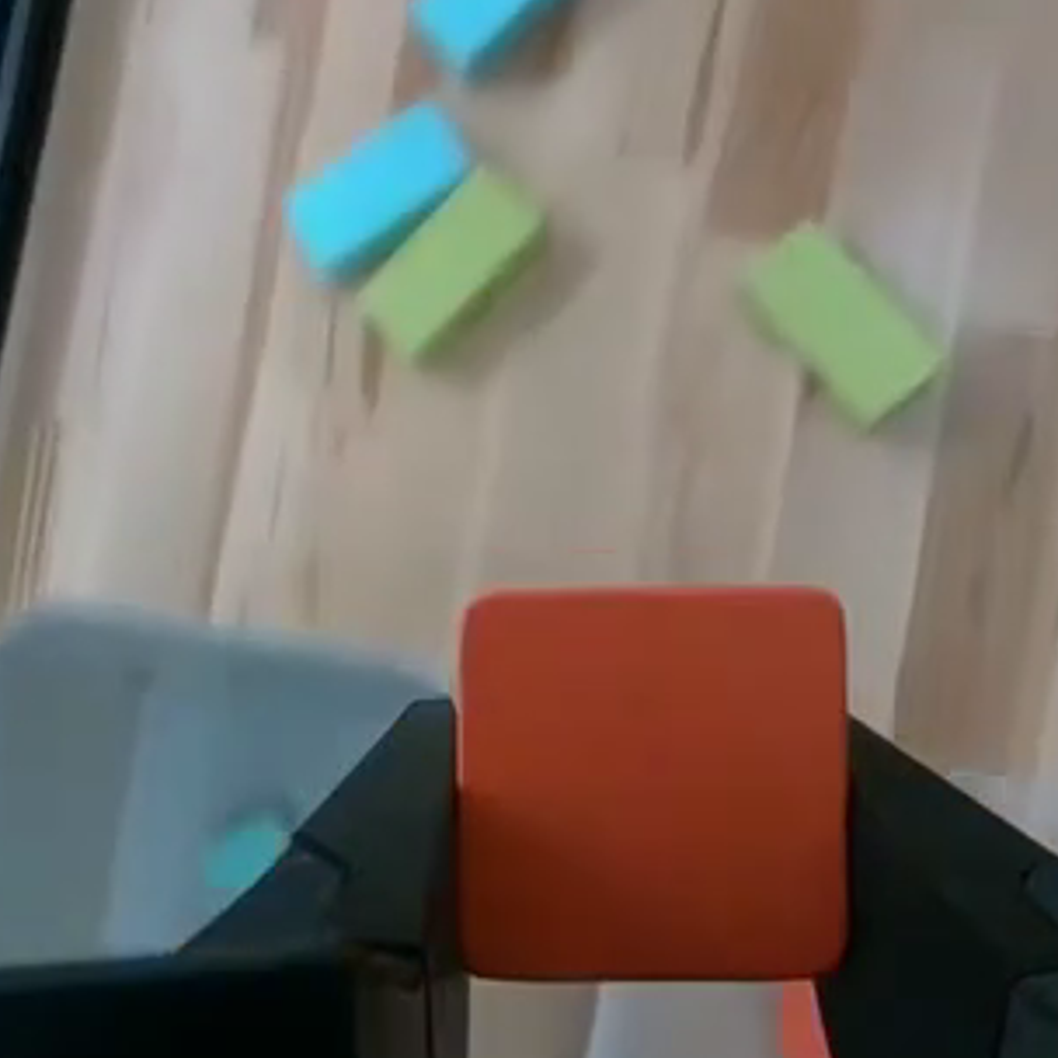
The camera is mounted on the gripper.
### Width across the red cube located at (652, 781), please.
3.0 cm.

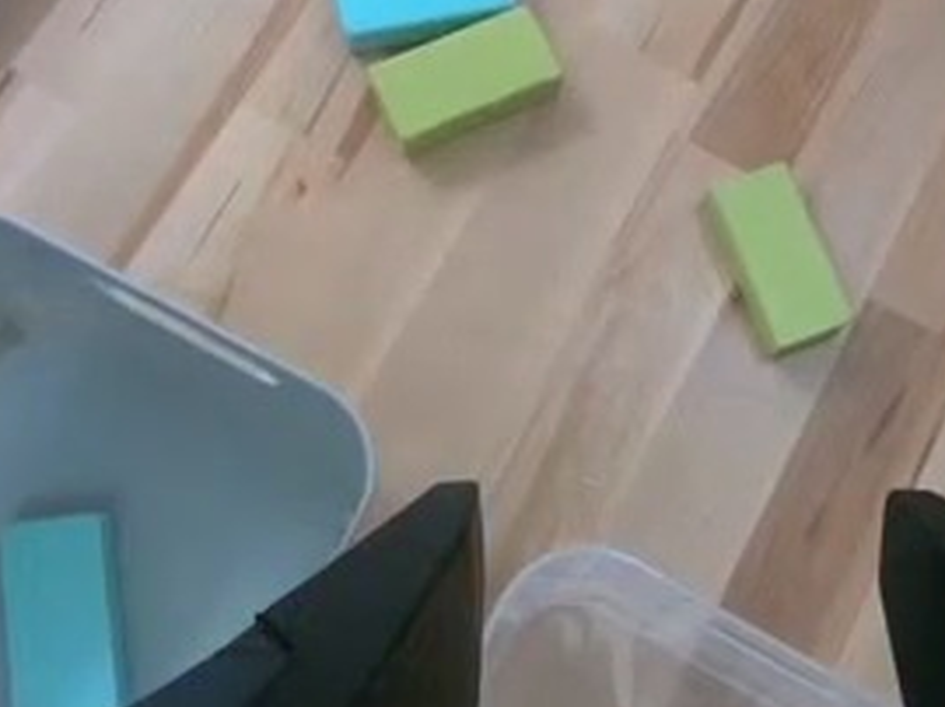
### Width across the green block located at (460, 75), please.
3.3 cm.

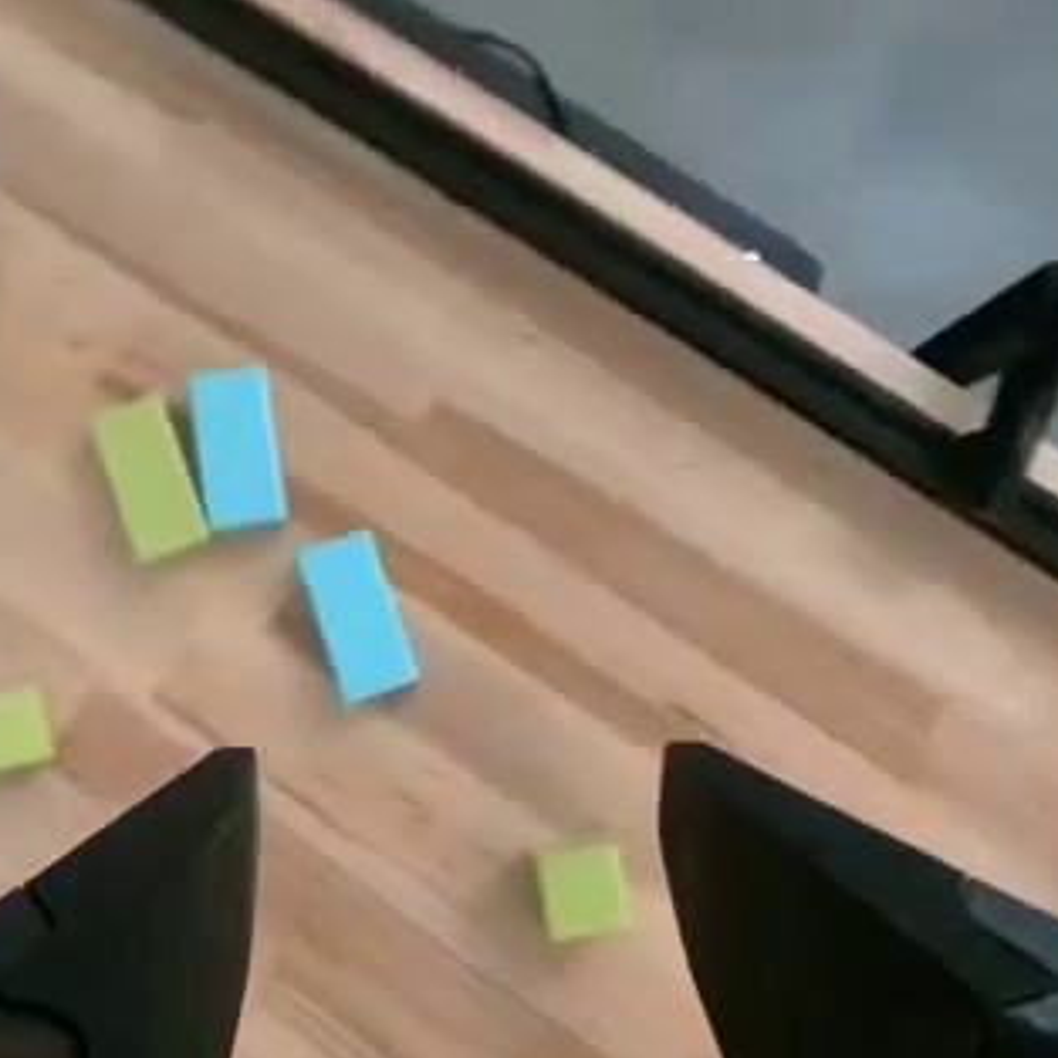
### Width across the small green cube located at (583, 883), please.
3.2 cm.

